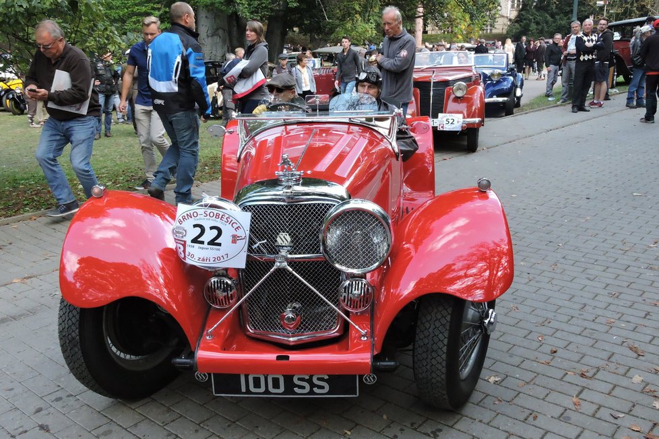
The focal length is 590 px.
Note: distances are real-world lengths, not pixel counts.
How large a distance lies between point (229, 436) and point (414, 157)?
317cm

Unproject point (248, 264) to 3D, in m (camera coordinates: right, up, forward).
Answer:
(-0.45, -0.25, 3.24)

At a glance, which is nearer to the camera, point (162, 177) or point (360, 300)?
point (360, 300)

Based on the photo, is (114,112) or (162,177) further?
(114,112)

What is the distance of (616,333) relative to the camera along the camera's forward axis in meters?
4.01

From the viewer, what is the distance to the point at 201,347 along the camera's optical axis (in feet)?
9.64

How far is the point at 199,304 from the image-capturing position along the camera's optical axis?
3.17m

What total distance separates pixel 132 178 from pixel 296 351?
20.7 ft

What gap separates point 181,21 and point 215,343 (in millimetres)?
4583

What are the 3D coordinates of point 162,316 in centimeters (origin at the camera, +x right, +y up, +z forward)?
(-94, -55, 333)

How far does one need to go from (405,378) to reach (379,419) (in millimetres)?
456

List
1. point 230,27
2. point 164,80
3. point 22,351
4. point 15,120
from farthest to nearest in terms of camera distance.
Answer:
point 230,27 → point 15,120 → point 164,80 → point 22,351

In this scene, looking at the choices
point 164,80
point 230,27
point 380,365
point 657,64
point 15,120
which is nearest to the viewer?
point 380,365

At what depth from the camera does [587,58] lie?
13562mm

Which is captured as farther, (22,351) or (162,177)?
(162,177)

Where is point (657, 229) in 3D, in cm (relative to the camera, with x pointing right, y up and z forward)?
(338, -11, 608)

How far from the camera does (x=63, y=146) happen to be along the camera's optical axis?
6590 mm

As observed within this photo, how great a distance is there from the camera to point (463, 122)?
10094mm

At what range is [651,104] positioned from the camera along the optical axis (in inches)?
490

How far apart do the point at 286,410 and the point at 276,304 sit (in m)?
0.59

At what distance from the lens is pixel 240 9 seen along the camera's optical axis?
20.5 metres

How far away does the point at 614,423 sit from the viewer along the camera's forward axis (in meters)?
3.05

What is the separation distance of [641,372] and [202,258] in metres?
2.67
